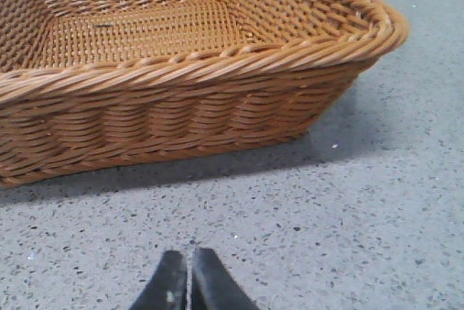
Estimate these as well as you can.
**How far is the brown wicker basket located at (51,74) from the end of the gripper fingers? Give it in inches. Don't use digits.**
four inches

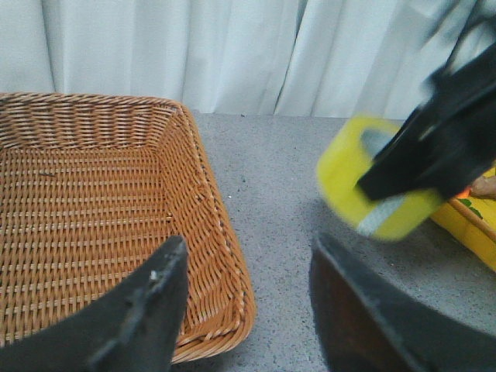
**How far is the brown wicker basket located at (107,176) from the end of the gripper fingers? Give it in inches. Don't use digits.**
fourteen inches

